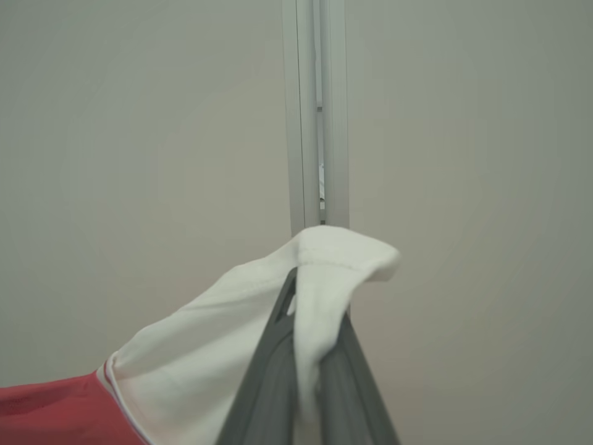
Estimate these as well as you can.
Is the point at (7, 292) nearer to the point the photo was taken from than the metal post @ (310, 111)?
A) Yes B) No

B

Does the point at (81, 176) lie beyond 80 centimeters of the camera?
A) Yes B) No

B

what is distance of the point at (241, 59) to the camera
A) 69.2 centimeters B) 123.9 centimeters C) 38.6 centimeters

C

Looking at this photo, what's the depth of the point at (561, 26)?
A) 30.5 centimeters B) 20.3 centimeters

A

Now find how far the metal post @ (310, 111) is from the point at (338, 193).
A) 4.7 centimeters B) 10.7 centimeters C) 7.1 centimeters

B

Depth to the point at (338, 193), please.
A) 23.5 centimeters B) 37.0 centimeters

B

